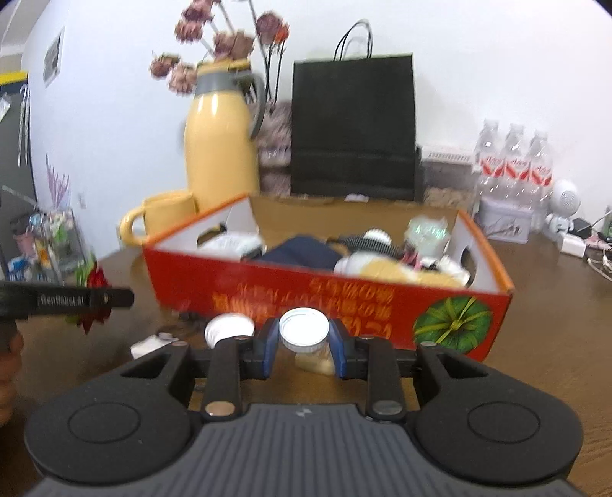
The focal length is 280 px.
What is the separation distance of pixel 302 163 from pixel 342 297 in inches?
17.21

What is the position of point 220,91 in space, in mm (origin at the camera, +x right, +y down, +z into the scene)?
(-150, -291, 430)

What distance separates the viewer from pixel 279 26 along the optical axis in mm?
399

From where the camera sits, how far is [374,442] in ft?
0.15

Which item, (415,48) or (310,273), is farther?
(415,48)

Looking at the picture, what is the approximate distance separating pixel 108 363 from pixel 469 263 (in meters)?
0.37

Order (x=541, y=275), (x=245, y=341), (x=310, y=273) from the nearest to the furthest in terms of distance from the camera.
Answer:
(x=245, y=341)
(x=310, y=273)
(x=541, y=275)

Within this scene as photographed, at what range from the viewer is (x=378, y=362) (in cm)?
8.0

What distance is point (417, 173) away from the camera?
49.7 centimetres

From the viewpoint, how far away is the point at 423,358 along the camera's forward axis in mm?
80

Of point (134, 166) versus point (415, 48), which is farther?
point (134, 166)

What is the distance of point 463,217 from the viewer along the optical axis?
1.060 ft

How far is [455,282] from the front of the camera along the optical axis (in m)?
0.21

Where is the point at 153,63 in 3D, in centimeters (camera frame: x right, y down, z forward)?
(-37.2, -47.3, 50.9)

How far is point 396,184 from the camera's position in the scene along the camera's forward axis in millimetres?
507

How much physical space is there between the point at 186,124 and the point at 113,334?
0.39 meters

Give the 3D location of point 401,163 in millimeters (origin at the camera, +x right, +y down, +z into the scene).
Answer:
(177, -171, 489)

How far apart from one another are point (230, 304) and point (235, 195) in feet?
0.98

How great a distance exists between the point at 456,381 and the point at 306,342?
0.08m

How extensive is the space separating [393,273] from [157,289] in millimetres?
233

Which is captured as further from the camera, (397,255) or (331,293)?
(397,255)

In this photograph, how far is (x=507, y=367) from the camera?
182 millimetres

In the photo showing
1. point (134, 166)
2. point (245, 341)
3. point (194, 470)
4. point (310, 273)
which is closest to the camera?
point (194, 470)
